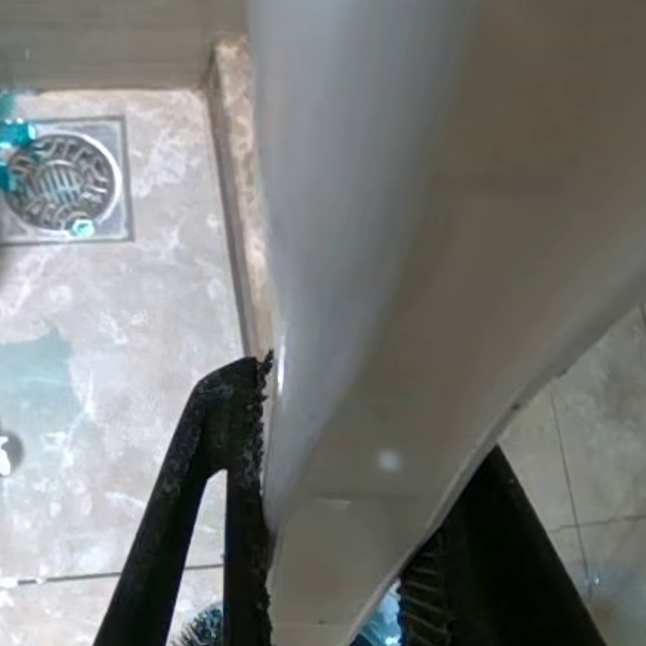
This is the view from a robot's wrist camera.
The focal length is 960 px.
The width of the floor drain @ (61, 203) is 0.09 m.
